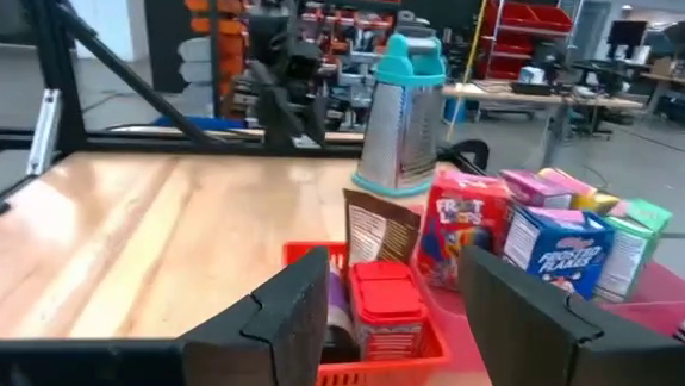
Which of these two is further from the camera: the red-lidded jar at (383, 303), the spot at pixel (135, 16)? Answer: the spot at pixel (135, 16)
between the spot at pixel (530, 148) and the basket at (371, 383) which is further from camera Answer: the spot at pixel (530, 148)
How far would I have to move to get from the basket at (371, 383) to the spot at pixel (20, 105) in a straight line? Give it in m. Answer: 4.42 metres
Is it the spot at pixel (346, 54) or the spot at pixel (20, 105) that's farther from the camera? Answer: the spot at pixel (20, 105)
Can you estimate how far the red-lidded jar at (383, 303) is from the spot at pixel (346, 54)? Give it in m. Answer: 2.24 metres
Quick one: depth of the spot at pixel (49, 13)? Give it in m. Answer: 0.61 metres
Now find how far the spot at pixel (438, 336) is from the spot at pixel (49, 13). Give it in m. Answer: 0.73 metres
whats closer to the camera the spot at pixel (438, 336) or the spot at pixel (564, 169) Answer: the spot at pixel (438, 336)
